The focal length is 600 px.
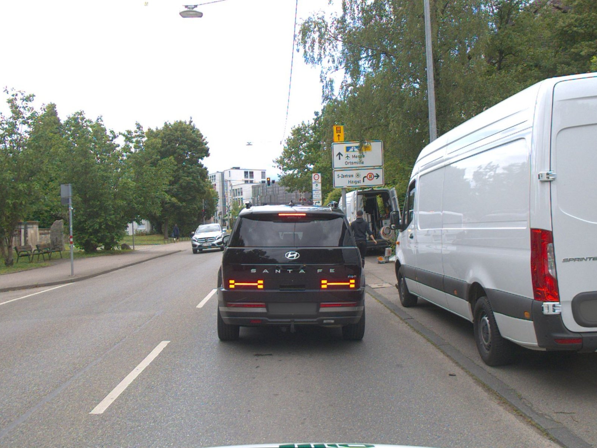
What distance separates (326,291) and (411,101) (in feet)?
47.0

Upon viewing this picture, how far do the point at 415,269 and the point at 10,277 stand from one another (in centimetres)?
1527

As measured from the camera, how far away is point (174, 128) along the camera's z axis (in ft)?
197

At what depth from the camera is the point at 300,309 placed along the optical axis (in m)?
6.99

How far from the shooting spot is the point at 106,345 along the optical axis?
754cm

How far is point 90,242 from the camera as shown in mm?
33566

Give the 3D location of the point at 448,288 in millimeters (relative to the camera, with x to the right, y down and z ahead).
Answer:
(1894, 778, 7615)

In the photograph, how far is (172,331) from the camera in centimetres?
843

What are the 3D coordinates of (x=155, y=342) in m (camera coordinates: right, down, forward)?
(-1.80, 1.42, 7.57)

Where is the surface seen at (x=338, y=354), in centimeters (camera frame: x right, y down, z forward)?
(47, 145, 706)

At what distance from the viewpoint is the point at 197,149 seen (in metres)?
60.2

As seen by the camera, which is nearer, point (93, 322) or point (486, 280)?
point (486, 280)

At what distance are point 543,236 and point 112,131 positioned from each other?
3156 cm

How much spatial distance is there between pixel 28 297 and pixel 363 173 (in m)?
13.4

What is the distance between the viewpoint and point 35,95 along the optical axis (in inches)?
880

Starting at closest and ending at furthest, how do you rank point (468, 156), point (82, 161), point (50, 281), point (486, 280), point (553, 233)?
point (553, 233) < point (486, 280) < point (468, 156) < point (50, 281) < point (82, 161)

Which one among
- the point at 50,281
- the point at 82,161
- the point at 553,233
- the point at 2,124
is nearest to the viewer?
the point at 553,233

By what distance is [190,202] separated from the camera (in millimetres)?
60275

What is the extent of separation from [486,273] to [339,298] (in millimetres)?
1681

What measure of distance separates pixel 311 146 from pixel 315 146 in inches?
19.2

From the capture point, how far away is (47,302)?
13.1m

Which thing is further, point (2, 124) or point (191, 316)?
point (2, 124)

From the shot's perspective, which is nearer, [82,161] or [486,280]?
[486,280]
